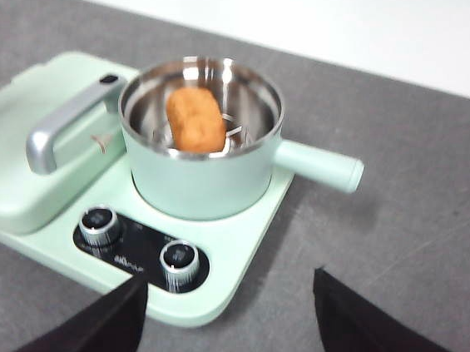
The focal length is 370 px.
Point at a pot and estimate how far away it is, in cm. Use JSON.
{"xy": [192, 185], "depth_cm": 34.1}
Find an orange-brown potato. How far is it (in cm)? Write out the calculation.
Position in the image: (192, 110)
Opposite edges: (171, 127), (221, 114)
Size in pixels = √((221 − 171)² + (127 − 114)²) = 52 px
True size ≈ 5.1 cm
Distance from the camera = focal length × true size ÷ size in pixels = 370 × 5.1 ÷ 52 = 36.3 cm
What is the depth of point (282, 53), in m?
0.747
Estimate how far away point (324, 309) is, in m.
0.108
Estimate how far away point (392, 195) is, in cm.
49.2
